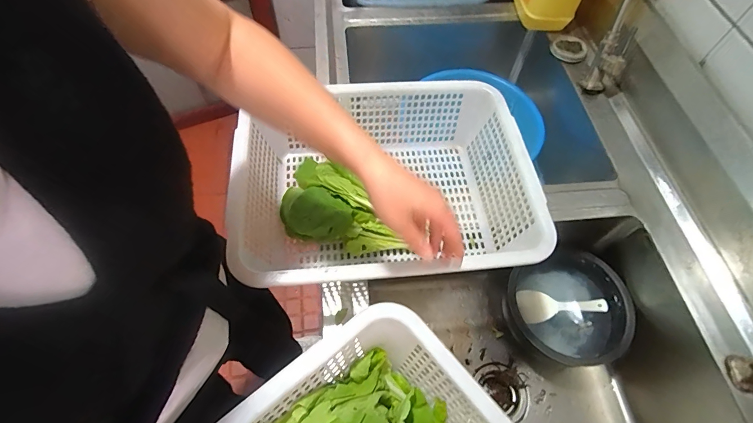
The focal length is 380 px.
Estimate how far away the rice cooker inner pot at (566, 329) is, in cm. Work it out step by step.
Opposite edges: (502, 305), (634, 305)
Real size ≈ 26.5 cm
Size in pixels = 634 - 502 = 132 px
Distance = focal length × real size / size in pixels = 380 × 26.5 / 132 = 76.3 cm
